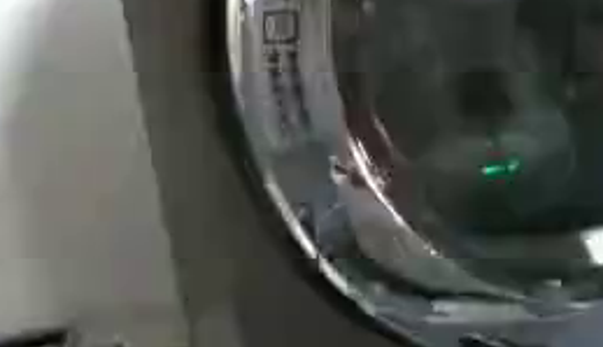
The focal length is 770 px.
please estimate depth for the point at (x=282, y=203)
Its depth is about 529 mm.
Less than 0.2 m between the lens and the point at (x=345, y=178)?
No.
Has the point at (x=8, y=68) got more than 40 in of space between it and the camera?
Yes.
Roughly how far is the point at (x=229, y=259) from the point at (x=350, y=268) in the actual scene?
105 mm or so.
